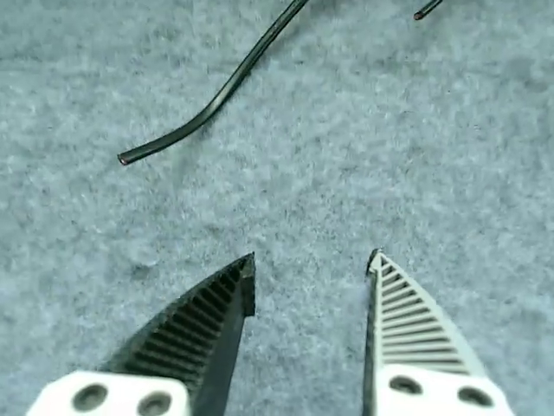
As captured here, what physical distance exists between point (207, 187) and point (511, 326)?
0.135 m

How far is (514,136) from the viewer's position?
0.174 metres

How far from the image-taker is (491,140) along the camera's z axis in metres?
0.173

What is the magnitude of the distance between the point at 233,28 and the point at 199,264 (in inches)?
4.55

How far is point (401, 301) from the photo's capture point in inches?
4.08

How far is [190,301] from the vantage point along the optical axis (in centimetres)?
10.4

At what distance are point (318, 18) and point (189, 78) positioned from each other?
0.070 metres

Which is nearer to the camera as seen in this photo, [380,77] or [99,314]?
[99,314]

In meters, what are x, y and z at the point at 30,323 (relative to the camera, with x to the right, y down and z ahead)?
(-0.100, 0.046, 0.159)

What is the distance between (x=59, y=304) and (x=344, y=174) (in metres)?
0.131

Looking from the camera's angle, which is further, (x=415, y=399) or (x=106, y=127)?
(x=106, y=127)

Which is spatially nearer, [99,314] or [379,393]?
[379,393]

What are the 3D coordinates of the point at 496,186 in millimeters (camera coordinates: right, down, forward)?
(93, -10, 168)

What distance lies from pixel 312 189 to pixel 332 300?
47 millimetres

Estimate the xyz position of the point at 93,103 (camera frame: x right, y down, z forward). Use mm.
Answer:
(-86, -49, 183)

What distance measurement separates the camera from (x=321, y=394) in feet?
0.492

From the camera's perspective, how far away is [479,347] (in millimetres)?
153

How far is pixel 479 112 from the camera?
0.580 ft

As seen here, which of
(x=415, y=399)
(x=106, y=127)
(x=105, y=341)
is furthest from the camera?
(x=106, y=127)

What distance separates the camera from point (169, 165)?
17.4cm

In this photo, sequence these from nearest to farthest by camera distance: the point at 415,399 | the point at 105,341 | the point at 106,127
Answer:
the point at 415,399
the point at 105,341
the point at 106,127

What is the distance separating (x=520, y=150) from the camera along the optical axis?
172 millimetres

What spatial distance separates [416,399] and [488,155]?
134mm
